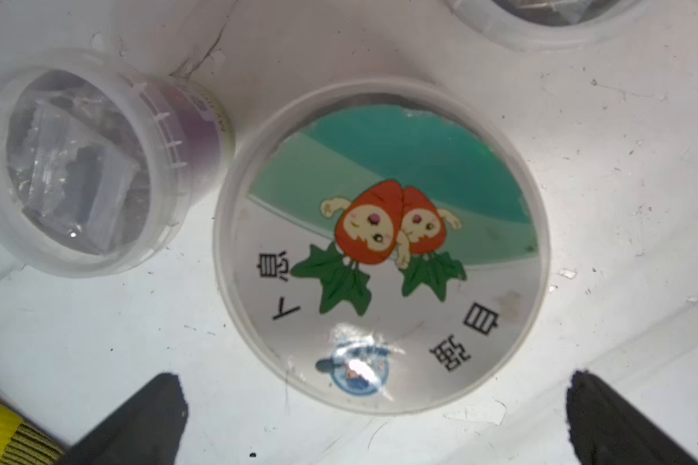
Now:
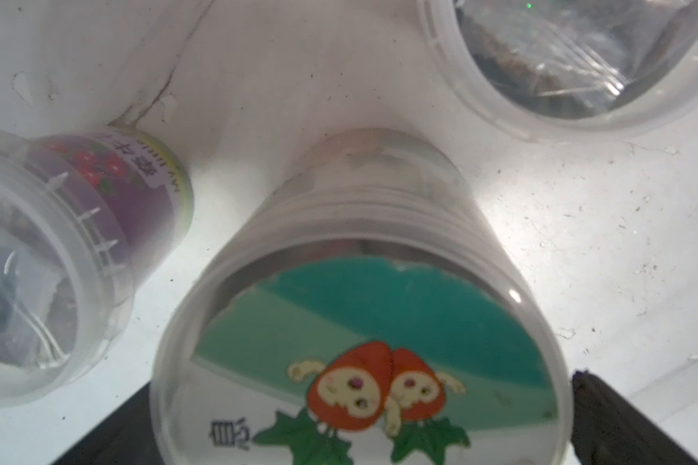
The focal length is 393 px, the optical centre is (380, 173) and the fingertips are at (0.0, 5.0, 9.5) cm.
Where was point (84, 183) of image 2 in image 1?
[158, 93]
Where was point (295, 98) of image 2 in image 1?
[324, 51]
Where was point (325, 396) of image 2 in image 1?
[349, 231]
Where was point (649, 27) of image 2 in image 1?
out of view
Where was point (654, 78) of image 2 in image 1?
out of view
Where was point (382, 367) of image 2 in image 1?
[395, 204]
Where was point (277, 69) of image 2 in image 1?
[310, 26]
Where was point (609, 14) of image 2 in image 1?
out of view
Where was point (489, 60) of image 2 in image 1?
out of view
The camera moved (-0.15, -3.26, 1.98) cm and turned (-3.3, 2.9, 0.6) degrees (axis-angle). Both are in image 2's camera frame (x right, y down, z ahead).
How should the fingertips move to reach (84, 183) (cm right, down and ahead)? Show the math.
Match in image 1: (158, 93)
Lens distortion: small
With the camera's turn undone = (158, 93) rotated by (3.3, -2.9, -0.6) degrees = (127, 69)
Parallax in y = 69 − 183 = -114 px
Pixels from centre = 69 − 173 = -104 px
Depth = (focal length × move down − pixels from centre × move ahead) / parallax = (393 × (-3.26) − (-104) × 1.98) / (-114) = (-1281.18 − (-205.92)) / (-114) = -1075.26 / (-114) = 9.4 cm
Right of the camera = (x − centre x) × depth / focal length = (84 − 380) × 9.4 / 393 = -7.1 cm
Down from the camera = (y − centre y) × depth / focal length = (183 − 173) × 9.4 / 393 = 0.2 cm
Offset = (right, down, depth) − fingertips = (-7.1, 0.2, 9.4) − (0.0, 5.0, 9.5) = (-7.1, -4.8, -0.1) cm
Would the fingertips close on that exact spot? no
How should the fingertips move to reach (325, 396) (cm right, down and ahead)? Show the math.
Match in image 1: (349, 231)
Lens distortion: small
With the camera's turn undone = (349, 231) rotated by (3.3, -2.9, -0.6) degrees = (330, 209)
Parallax in y = 209 − 396 = -187 px
Pixels from centre = 209 − 173 = 36 px
Depth = (focal length × move down − pixels from centre × move ahead) / parallax = (393 × (-3.26) − 36 × 1.98) / (-187) = (-1281.18 − 71.28) / (-187) = -1352.46 / (-187) = 7.2 cm
Right of the camera ≈ -1.0 cm
Down from the camera ≈ 3.8 cm
Offset = (right, down, depth) − fingertips = (-1.0, 3.8, 7.2) − (0.0, 5.0, 9.5) = (-1.0, -1.2, -2.3) cm
Would the fingertips close on that exact spot? no
